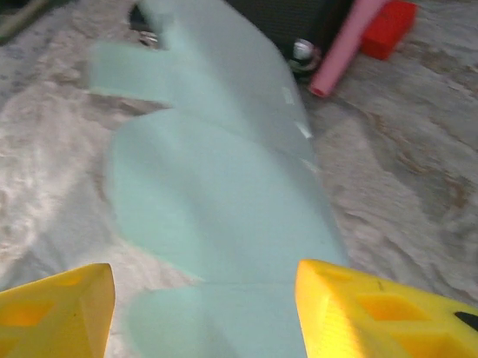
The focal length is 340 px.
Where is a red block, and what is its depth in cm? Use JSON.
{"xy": [390, 23], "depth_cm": 37.0}
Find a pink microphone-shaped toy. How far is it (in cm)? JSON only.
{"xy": [353, 23], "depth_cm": 38.7}
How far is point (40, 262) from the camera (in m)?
0.46
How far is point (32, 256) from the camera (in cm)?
46.5
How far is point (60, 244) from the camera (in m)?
0.46
